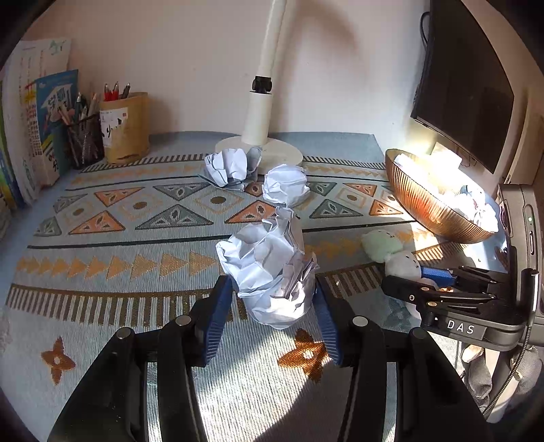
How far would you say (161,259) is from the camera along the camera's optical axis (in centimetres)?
16.7

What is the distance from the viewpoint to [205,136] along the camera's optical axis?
15.23 inches

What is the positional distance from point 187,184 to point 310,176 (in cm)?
19.3

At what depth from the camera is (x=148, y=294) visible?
139 mm

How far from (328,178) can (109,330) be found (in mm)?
358

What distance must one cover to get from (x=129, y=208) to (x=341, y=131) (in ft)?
1.59

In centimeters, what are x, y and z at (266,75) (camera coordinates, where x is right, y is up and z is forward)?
(-0.5, 26.0, 29.0)

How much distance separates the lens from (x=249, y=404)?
0.09m

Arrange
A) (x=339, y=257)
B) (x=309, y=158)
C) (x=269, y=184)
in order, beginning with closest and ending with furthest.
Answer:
(x=339, y=257) < (x=269, y=184) < (x=309, y=158)

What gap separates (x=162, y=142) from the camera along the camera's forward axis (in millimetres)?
360

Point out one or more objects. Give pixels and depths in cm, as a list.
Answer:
- crumpled paper ball (268, 268): 8.9 cm
- patterned mat (119, 238): 17.4 cm

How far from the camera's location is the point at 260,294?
0.298 ft

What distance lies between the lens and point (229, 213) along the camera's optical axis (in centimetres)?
23.0

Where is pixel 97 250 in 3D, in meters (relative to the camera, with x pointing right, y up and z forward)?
(-0.173, -0.023, 0.157)

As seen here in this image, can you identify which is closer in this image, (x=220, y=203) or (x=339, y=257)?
(x=339, y=257)

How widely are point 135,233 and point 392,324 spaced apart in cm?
26.3

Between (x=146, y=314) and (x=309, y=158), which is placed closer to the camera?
(x=146, y=314)

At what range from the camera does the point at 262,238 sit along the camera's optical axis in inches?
4.10
